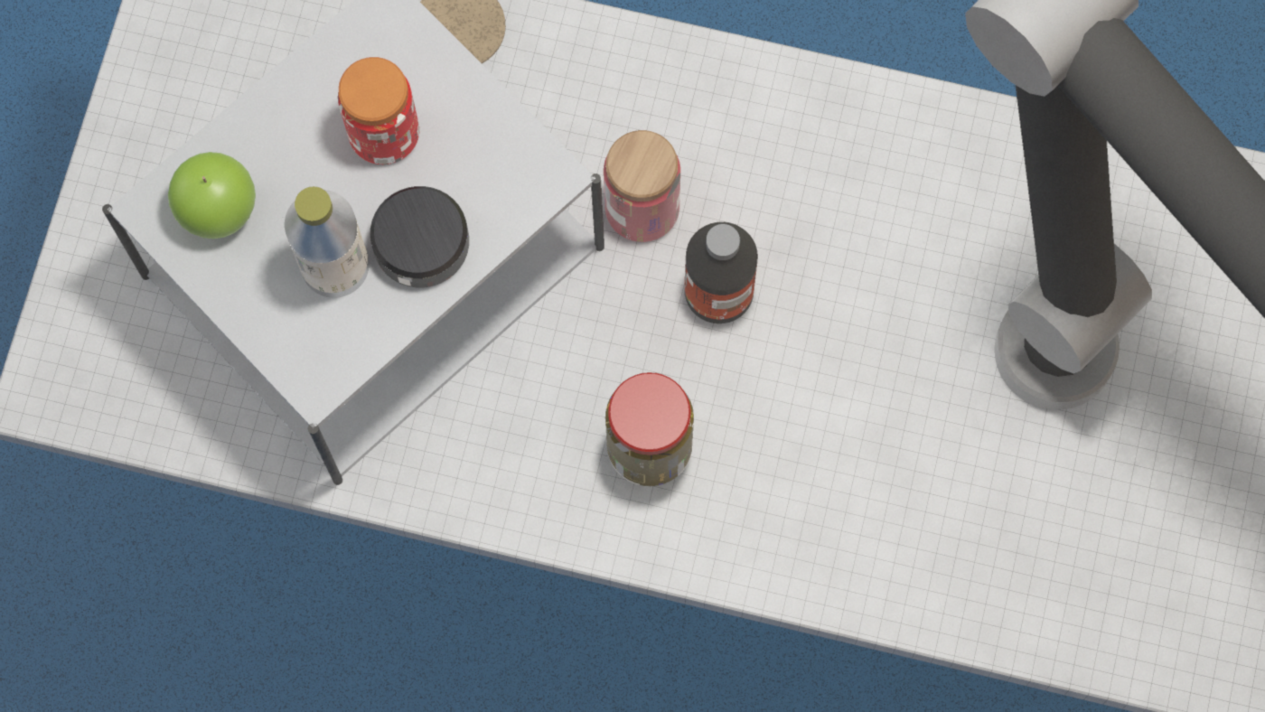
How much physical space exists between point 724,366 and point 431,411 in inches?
10.96

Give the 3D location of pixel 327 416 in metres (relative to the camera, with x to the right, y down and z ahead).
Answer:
(-0.264, 0.053, 2.336)

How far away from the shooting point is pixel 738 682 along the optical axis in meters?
3.264

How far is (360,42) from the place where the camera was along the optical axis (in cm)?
243.1

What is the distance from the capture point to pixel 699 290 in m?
2.475

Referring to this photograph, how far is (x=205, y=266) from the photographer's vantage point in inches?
93.40

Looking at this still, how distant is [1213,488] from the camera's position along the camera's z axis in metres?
2.505

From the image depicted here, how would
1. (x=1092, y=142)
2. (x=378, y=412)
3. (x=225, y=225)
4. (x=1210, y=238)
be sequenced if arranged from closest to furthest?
(x=1210, y=238) → (x=1092, y=142) → (x=225, y=225) → (x=378, y=412)

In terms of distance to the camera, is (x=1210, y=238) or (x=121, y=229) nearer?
(x=1210, y=238)

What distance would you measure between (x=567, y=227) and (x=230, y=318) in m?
0.370

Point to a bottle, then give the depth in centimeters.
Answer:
(326,242), 224.4 centimeters

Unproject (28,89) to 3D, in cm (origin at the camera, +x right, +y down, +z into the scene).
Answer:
(-78.1, -34.5, 348.7)

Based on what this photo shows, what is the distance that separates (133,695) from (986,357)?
4.111 ft

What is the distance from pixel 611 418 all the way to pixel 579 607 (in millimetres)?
929

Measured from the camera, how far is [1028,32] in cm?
193.3

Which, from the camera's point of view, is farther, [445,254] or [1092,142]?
[445,254]

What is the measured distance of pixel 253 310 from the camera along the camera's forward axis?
2.361 m

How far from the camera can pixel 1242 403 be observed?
8.293 feet
